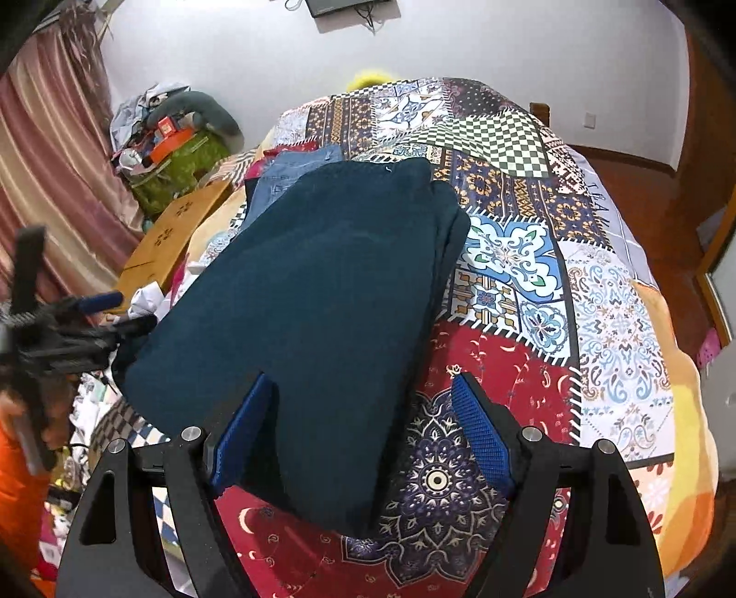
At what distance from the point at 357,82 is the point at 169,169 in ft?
3.72

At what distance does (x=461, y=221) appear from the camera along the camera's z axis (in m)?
0.21

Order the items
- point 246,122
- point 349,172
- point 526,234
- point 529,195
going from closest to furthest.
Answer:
point 349,172, point 526,234, point 529,195, point 246,122

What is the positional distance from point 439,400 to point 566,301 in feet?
0.62

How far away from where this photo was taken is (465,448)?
0.14 metres

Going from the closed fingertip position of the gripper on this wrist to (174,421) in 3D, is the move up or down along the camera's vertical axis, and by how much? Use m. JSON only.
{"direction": "down", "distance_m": 0.023}

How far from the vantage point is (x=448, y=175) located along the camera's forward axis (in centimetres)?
36.1

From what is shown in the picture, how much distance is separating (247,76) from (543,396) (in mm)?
1854

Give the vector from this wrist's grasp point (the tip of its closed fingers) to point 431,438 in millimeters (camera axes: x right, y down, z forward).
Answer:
(38, 37, 14)

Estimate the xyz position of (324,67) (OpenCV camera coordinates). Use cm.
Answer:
(-18.6, -124.9, 110.2)

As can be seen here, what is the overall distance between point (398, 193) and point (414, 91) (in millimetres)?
620

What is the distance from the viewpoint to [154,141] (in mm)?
1185

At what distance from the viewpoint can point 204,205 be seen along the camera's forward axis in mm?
732

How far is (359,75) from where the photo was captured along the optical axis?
1130 millimetres

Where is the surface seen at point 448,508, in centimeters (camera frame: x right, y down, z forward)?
(4.5, 10.3, 11.2)

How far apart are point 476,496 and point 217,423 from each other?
13.2 centimetres

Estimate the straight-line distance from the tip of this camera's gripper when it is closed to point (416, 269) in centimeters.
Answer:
7.4

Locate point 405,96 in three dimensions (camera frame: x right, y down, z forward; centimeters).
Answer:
(12.3, -56.3, 61.0)

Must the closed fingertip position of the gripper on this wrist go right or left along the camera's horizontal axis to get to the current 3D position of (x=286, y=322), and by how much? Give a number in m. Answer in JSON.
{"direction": "left", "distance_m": 0.041}

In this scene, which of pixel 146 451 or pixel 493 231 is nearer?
pixel 146 451

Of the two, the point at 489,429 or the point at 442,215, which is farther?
the point at 442,215

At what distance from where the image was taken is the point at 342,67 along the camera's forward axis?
1098 millimetres

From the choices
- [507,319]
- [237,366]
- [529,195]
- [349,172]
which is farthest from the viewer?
[529,195]

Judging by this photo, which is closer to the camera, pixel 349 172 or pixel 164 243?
pixel 349 172

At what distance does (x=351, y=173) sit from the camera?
25.4 cm

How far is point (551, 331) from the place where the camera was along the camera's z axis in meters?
0.23

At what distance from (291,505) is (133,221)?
6.562 feet
